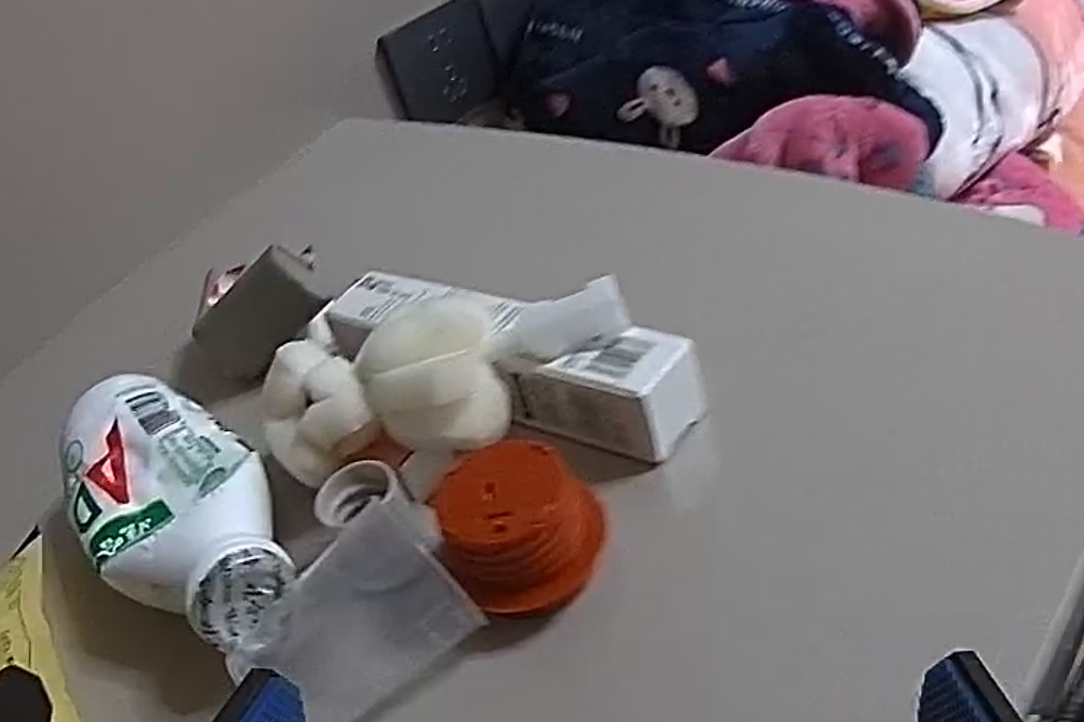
Q: Which object, the orange cap or the white carton, has more distance to the camera?
A: the white carton
Q: how wide would u say the orange cap is
Use cm.
A: 4.5 cm
